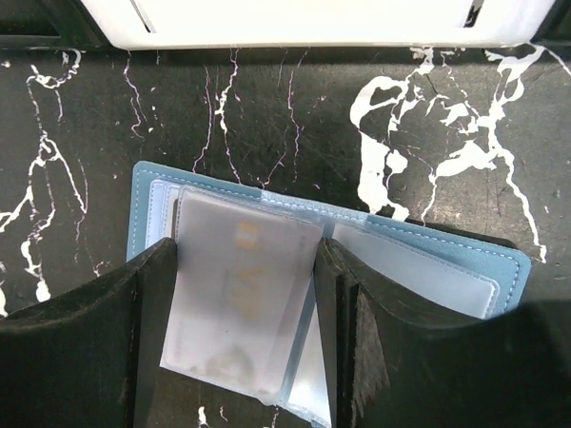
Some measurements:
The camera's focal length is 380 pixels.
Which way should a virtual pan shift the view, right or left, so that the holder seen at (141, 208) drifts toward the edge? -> right
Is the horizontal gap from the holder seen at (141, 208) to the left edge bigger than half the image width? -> no
